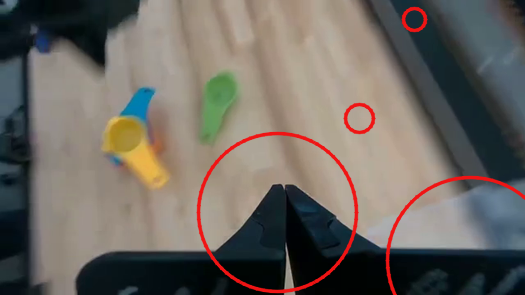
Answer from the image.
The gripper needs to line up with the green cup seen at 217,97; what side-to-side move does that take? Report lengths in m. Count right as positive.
-0.091
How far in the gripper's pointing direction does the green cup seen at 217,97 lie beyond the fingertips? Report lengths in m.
0.406
